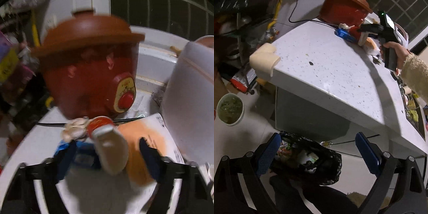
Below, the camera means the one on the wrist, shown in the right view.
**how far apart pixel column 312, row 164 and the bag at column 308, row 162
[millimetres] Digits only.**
39

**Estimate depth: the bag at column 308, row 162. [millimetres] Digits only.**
723

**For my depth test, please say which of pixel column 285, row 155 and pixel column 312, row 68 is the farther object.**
pixel column 285, row 155

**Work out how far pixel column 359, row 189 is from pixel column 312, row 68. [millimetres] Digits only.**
1354

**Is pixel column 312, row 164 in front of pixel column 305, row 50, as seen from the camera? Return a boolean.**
False

